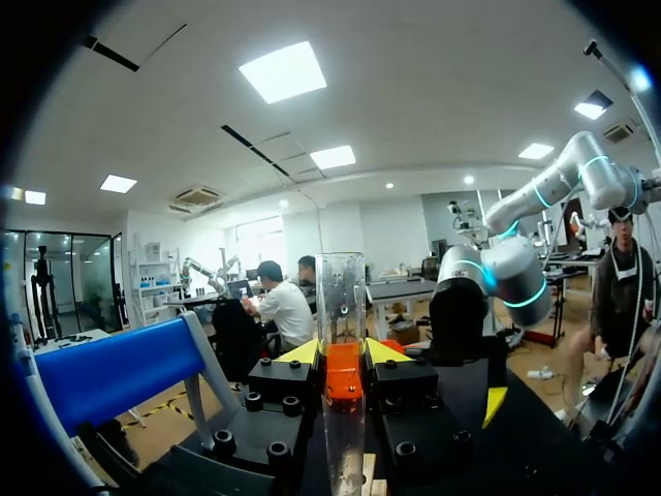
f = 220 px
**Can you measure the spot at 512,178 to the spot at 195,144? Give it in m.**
6.05

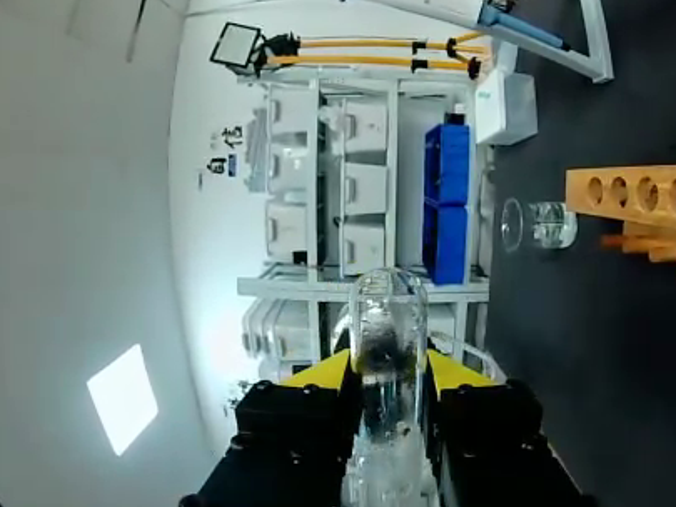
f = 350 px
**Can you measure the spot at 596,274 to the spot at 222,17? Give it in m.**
2.93

